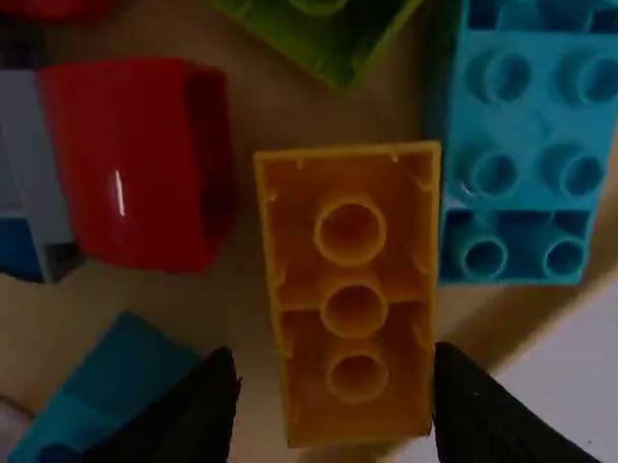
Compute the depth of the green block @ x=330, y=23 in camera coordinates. 7.3 centimetres.
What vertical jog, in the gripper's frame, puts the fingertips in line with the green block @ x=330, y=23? Up: 7.4 centimetres.
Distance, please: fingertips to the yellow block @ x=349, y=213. 4.4 centimetres.
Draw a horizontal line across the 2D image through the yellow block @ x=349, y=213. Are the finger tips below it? Yes.
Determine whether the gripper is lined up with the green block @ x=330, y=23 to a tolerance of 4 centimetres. No.
